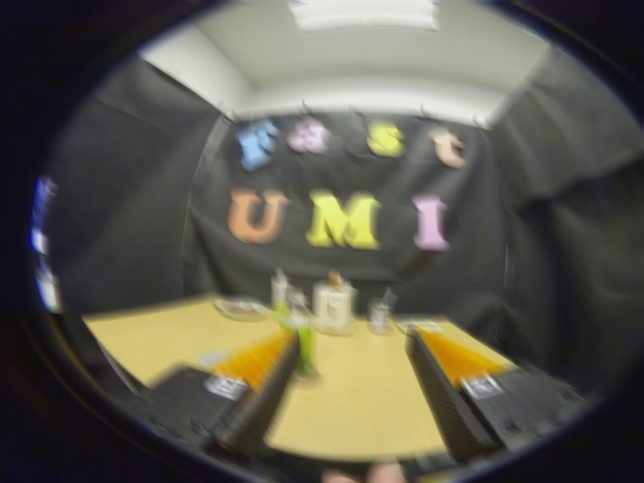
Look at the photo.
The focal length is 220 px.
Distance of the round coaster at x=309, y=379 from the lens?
It's 37.0 cm away.
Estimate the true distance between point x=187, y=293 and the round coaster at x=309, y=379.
Somewhere around 114.4 cm.
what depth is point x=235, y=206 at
The depth is 116.4 cm.
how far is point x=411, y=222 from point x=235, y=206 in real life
roughly 95.3 cm
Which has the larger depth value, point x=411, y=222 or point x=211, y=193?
Point x=211, y=193, I'd say.
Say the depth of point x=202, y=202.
Looks like 120.3 cm.
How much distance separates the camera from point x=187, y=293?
About 114.6 cm from the camera.
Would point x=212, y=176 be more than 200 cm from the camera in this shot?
Nope.
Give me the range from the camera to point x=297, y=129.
Estimated at 118.8 cm.
